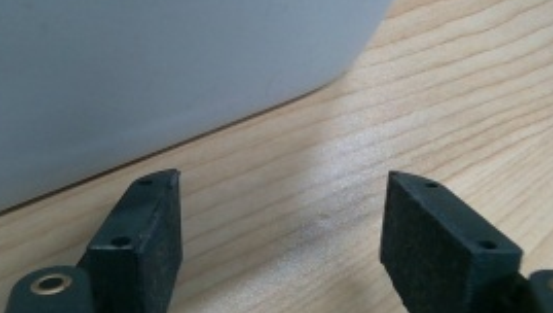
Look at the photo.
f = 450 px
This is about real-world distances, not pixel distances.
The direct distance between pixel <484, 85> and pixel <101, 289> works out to 15.0 cm.
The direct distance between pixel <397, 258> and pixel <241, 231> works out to 4.0 cm.
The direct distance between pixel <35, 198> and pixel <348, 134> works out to 9.0 cm.
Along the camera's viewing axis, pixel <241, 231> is 11.4 cm out.
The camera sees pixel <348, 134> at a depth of 14.0 cm.
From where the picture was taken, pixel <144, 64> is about 8.6 cm away.
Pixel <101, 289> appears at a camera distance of 6.5 cm.
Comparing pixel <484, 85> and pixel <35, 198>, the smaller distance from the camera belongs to pixel <35, 198>.
